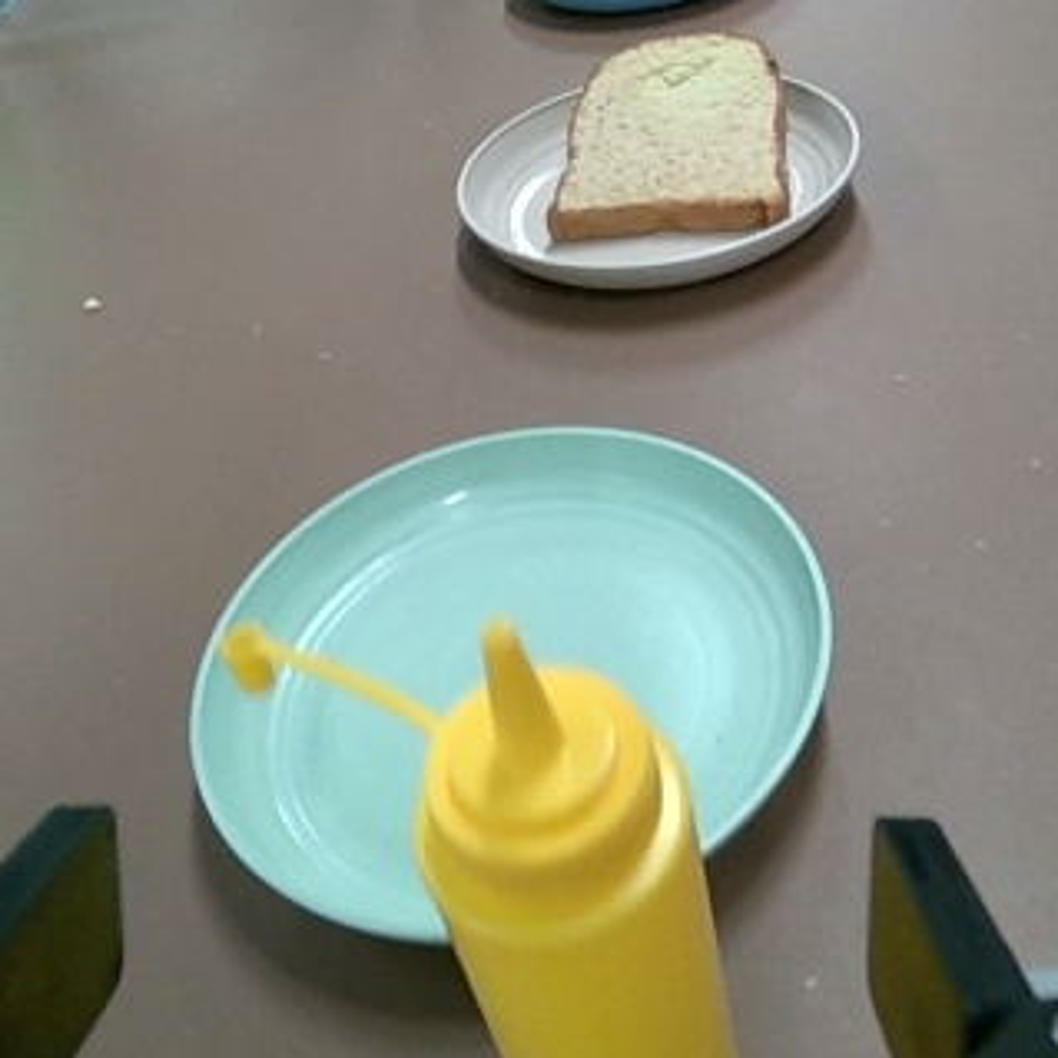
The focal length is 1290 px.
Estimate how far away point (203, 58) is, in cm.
92.0
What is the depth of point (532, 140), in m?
0.689
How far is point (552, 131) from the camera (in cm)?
69.3
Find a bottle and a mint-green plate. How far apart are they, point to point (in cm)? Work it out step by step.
Bottle: pixel (558, 850), depth ≈ 19.2 cm
Mint-green plate: pixel (638, 562), depth ≈ 44.1 cm
Gap in the image plane ≈ 2.2 cm
Depth gap = 44.1 − 19.2 = 24.9 cm
Straight-line distance = √(gap in the image plane² + depth gap²) = √(2.2² + 24.9²) = 25.0 cm
